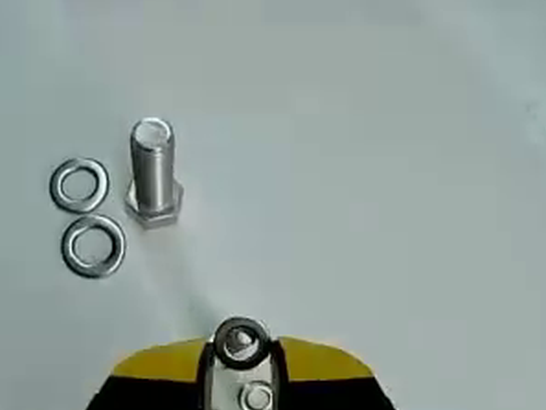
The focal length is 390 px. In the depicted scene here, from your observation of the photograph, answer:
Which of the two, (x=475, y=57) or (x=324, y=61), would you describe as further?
(x=475, y=57)

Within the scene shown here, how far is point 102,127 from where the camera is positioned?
0.738 ft

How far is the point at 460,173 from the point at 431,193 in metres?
0.043

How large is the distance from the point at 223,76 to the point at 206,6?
0.300ft

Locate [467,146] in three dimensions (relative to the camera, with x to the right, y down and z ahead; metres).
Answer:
(0.170, -0.047, 0.305)

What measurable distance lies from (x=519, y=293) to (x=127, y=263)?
27.3 cm

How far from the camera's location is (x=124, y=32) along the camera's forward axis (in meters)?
0.269

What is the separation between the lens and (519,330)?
234 mm

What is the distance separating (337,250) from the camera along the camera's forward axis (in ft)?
0.747

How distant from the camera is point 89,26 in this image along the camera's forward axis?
0.264m

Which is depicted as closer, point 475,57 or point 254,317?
point 254,317

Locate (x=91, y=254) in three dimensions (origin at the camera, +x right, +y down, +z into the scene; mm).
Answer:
(-95, 28, 189)

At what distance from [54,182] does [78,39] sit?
13.2cm

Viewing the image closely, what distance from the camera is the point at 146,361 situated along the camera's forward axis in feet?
0.303

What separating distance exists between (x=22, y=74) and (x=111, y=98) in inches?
3.02

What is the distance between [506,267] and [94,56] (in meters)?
0.348

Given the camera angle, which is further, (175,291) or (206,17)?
(206,17)

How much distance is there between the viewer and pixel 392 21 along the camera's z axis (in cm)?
37.1

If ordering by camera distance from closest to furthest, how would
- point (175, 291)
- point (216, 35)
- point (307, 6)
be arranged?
1. point (175, 291)
2. point (216, 35)
3. point (307, 6)

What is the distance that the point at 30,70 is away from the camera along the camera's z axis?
0.760 ft

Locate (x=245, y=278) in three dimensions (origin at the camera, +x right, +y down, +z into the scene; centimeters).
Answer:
(-1.4, 3.9, 20.6)

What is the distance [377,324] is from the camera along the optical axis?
0.212m

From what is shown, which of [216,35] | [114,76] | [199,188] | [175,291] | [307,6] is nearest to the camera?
[175,291]
